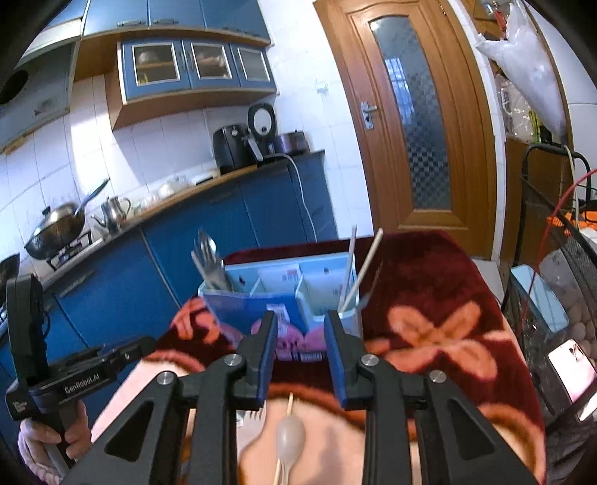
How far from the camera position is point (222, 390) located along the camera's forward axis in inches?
2.43

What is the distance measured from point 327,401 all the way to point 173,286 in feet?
2.341

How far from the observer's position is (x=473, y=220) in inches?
43.52

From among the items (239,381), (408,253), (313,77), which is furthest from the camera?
(313,77)

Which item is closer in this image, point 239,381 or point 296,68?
point 239,381

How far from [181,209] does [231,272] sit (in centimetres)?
56.7

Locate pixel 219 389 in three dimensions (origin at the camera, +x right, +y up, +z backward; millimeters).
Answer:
(-26, -42, -62)

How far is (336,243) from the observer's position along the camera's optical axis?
536 millimetres

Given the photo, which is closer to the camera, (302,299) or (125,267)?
(302,299)

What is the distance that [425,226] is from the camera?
131.4 cm

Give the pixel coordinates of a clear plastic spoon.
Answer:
(290, 434)

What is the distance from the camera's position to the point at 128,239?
1.910 feet

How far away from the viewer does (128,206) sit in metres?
0.880

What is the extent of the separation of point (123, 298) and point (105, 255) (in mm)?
151

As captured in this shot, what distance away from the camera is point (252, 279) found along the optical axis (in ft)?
1.002

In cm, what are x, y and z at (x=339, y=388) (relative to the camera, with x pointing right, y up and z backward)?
(1.5, -4.8, -7.4)

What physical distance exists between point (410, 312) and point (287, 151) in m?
1.301

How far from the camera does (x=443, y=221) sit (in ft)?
4.029
